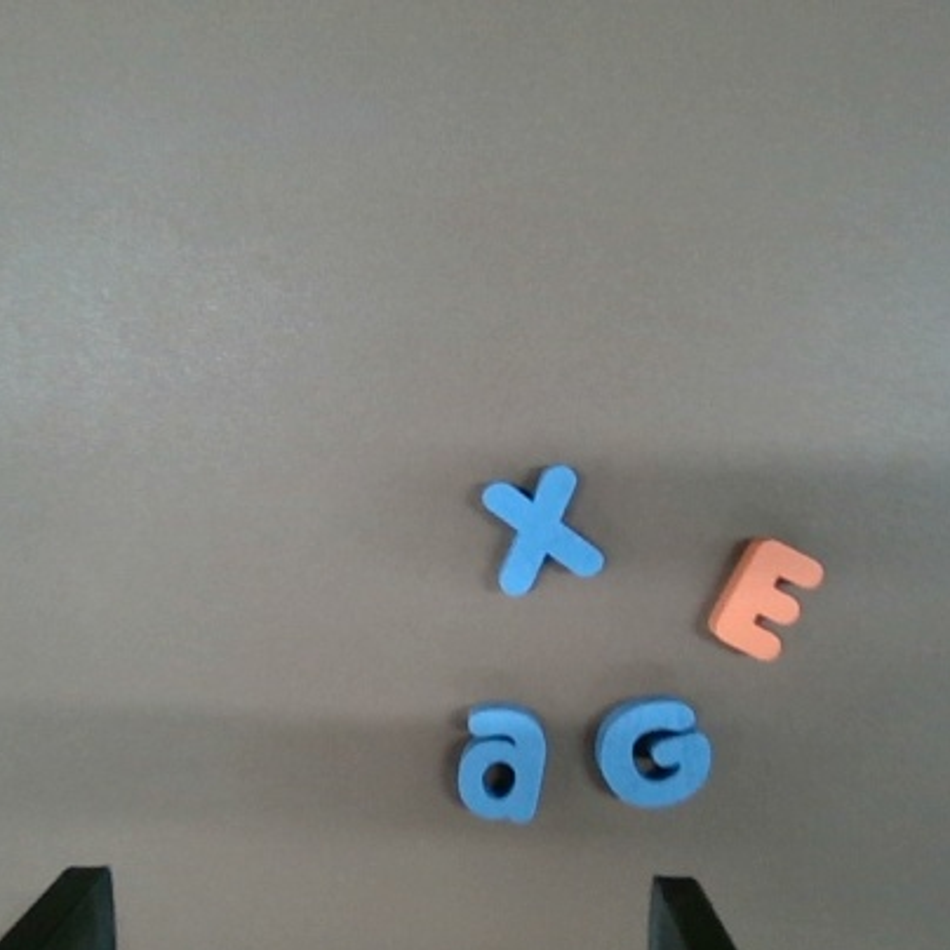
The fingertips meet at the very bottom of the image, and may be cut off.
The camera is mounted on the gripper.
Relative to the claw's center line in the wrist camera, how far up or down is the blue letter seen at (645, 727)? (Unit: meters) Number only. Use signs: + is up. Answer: 0.009
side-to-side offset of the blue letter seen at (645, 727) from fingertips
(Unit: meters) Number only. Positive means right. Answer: 0.069
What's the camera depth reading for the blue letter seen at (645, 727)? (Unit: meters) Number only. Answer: 0.263
